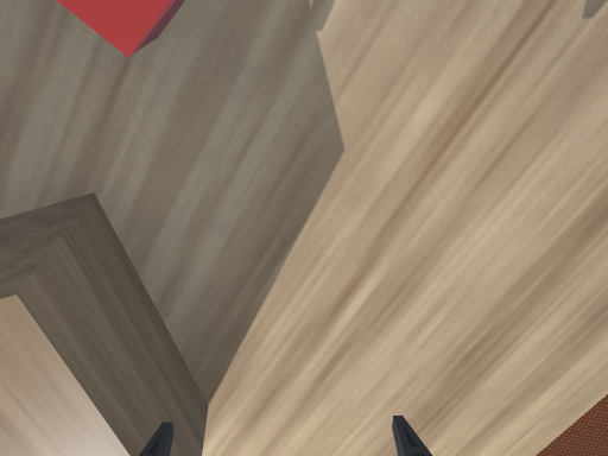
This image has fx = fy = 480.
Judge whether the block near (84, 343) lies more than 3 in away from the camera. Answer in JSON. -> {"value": true}
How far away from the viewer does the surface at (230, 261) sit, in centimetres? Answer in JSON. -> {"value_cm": 16.0}
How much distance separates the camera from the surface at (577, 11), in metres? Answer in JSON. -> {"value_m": 0.130}
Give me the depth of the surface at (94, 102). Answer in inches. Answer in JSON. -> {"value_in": 5.2}
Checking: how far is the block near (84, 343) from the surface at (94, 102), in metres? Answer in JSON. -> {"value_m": 0.065}
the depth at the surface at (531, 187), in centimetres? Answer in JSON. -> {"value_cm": 15.4}
